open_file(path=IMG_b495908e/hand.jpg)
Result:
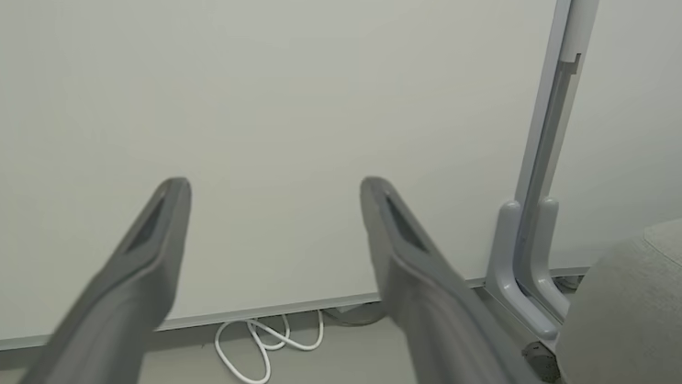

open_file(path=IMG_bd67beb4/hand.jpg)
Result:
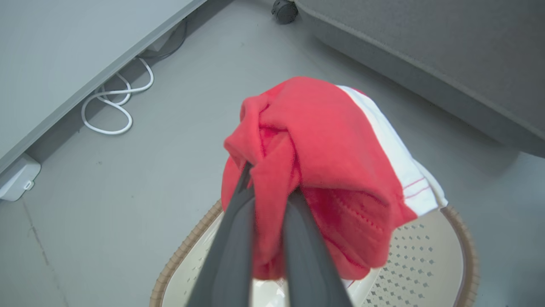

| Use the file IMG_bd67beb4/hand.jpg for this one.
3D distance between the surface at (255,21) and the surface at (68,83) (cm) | 44 |
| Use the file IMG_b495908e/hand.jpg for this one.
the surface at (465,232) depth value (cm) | 85 |
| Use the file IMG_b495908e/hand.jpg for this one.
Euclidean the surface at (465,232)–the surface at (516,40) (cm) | 34 |
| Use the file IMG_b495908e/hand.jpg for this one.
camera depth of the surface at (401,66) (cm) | 67 |
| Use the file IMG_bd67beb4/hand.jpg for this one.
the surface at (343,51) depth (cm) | 42 |
